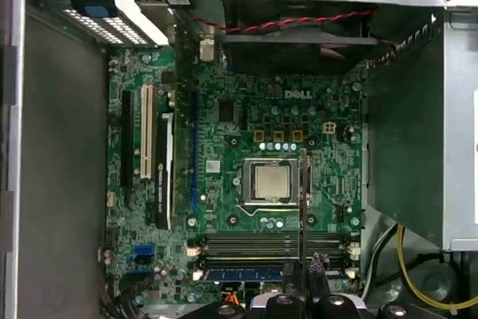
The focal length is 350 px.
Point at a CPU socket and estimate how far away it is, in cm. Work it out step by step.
Pixel: (269, 178)
Opposite edges: (270, 158), (270, 205)
Apparent size = 205 - 158 = 47 px
Real size: about 4.4 cm
Depth = focal length * real size / apparent size = 350 * 4.4 / 47 = 32.8 cm
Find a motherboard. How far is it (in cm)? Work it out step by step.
Pixel: (215, 147)
Opposite edges: (108, 169), (361, 173)
Apparent size = sqrt((361 - 108)^2 + (173 - 169)^2) = 253 px
Real size: about 24.3 cm
Depth = focal length * real size / apparent size = 350 * 24.3 / 253 = 33.6 cm
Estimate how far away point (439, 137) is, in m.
0.209
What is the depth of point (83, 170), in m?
0.295
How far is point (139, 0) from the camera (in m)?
0.225
